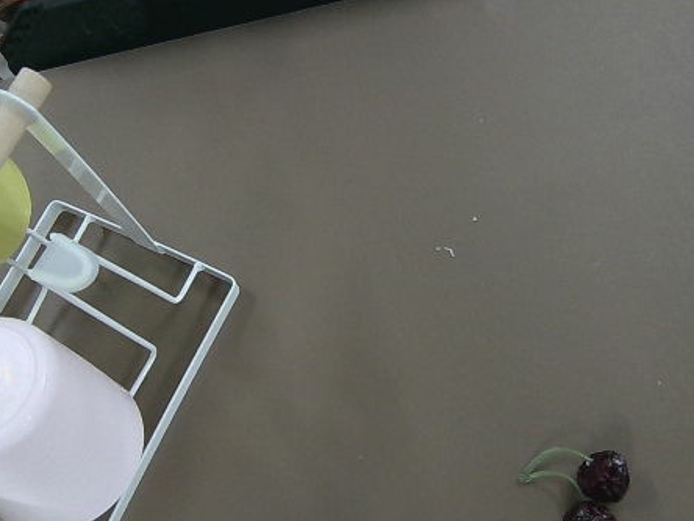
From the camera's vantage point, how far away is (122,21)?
46.7 cm

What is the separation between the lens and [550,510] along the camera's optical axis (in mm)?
383

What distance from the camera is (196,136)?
46.1 centimetres

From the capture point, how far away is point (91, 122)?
0.467m

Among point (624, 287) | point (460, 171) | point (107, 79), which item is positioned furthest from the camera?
point (107, 79)

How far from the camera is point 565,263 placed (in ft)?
1.401

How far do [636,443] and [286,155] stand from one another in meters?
0.260

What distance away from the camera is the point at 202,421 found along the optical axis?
1.320ft

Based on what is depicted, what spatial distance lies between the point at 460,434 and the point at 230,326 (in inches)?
5.62

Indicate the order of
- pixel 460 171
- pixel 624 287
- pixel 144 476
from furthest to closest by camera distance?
pixel 460 171 → pixel 624 287 → pixel 144 476

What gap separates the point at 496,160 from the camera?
17.71 inches

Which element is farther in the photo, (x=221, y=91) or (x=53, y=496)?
(x=221, y=91)

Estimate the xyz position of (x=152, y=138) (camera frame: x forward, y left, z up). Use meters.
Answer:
(0.462, 0.125, 0.078)

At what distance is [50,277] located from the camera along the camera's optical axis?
0.882 feet

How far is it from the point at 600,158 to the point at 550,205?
1.75 inches

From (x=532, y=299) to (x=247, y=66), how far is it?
23.5 cm

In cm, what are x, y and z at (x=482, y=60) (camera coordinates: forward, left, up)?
(47.3, -8.7, 12.9)

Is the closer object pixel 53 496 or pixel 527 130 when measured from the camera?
pixel 53 496

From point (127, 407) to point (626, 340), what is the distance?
270 millimetres

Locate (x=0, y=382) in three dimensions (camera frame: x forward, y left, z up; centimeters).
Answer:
(25.4, 12.3, -4.3)

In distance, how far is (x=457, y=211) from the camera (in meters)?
0.439
